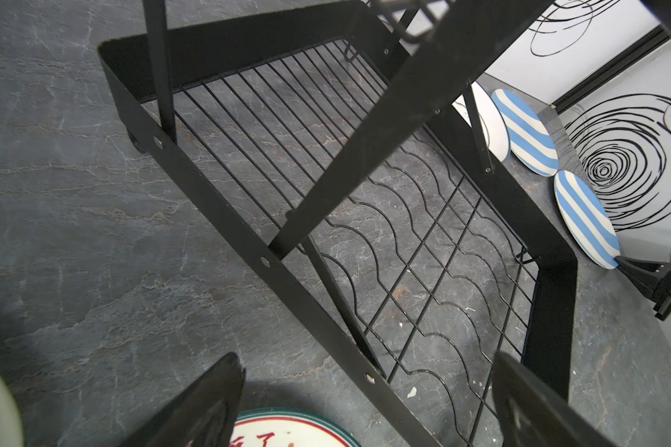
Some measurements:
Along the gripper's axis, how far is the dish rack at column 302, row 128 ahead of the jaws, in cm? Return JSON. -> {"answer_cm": 23.5}
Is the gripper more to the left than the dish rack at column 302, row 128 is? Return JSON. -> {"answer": false}
